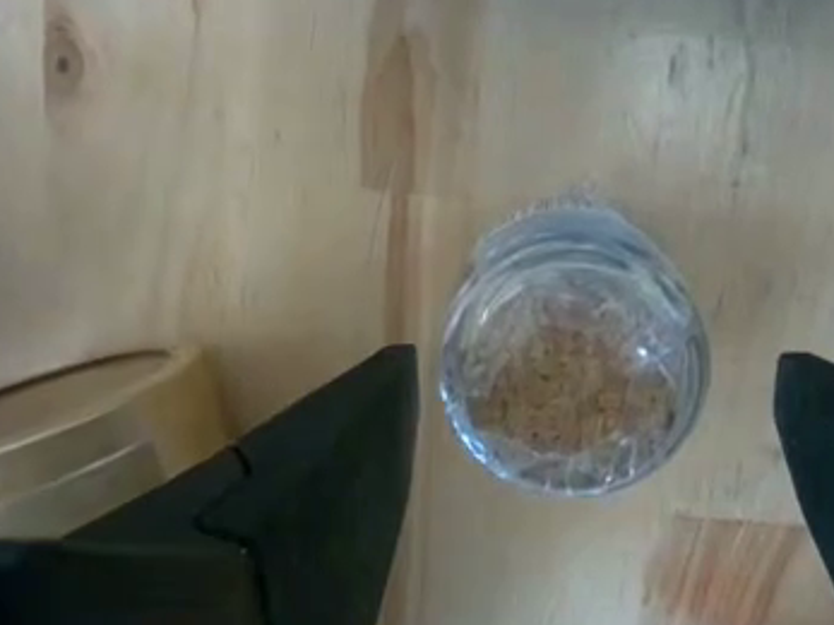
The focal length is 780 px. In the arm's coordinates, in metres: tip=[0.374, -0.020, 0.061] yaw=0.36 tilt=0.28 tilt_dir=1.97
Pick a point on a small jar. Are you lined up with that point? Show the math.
Small jar: pixel (575, 352)
Where the gripper would land: (600, 380)
Gap right in the picture: about -0.004 m
Gap up in the picture: about 0.008 m
Picture right, in the arm's axes = (cos(yaw), sin(yaw)) = (cos(0.36), sin(0.36)) = (0.936, 0.352)
Picture up, in the arm's axes = (-sin(yaw), cos(yaw)) = (-0.352, 0.936)
Move = gap right * picture right + gap up * picture up = -0.004 * (0.936, 0.352) + 0.008 * (-0.352, 0.936) = (-0.007, 0.006) m
Goal = tip + move = (0.374, -0.020) + (-0.007, 0.006) = (0.367, -0.014) m
Distance to move = sqrt((-0.007)^2 + 0.006^2) = 0.009 m
Lined up (within 0.02 m)? 0.009 < 0.02, so yes
